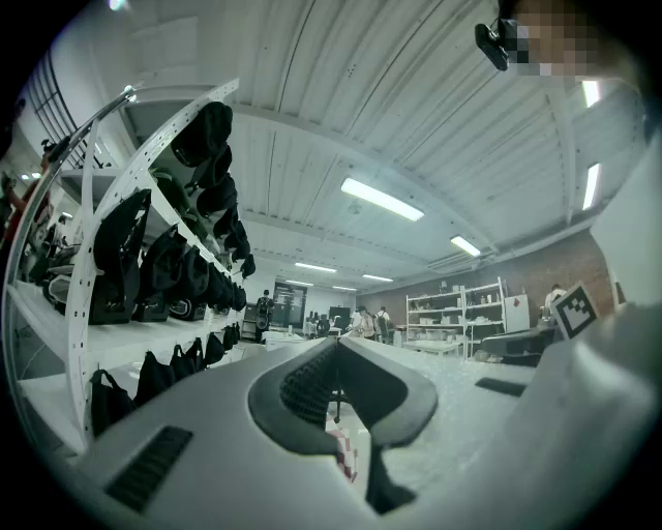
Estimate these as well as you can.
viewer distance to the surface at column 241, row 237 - 1.05 m
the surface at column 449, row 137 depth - 1.10 m
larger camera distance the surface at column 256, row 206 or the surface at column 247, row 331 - The surface at column 247, row 331
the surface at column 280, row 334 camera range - 2.47 m
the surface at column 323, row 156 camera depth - 1.59 m
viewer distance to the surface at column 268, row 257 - 4.40 m
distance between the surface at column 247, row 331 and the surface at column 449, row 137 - 6.15 m
